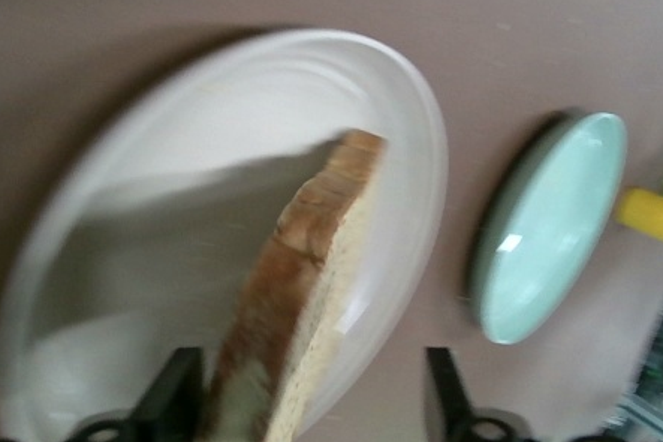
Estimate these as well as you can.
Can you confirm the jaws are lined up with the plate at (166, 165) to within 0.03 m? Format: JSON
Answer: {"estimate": false}
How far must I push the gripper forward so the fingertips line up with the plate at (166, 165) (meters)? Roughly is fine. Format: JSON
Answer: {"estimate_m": 0.04}
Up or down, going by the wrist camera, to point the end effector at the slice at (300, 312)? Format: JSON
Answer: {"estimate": "up"}
